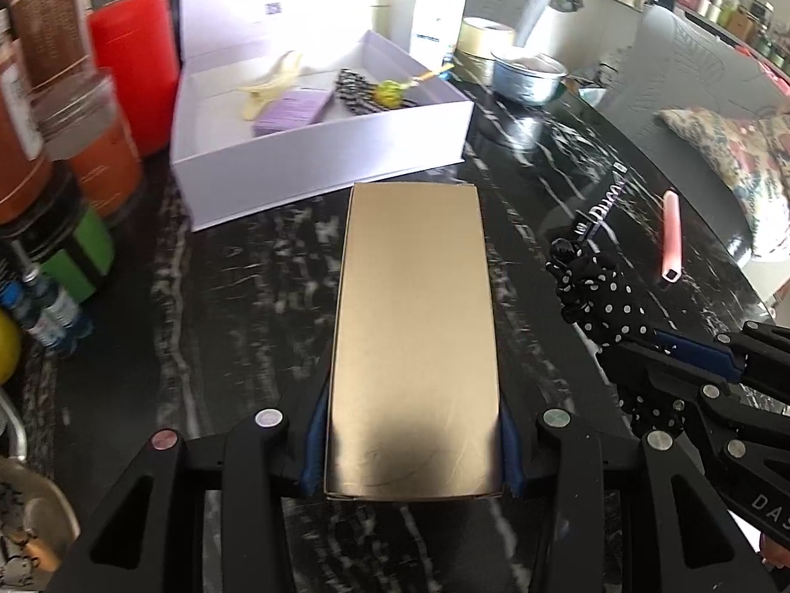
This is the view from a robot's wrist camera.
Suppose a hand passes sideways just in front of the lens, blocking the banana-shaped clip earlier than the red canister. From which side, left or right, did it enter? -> Right.
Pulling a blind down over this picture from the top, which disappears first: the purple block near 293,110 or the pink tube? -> The purple block.
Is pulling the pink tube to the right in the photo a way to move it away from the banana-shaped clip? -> Yes.
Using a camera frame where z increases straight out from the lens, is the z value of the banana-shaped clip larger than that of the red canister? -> Yes.
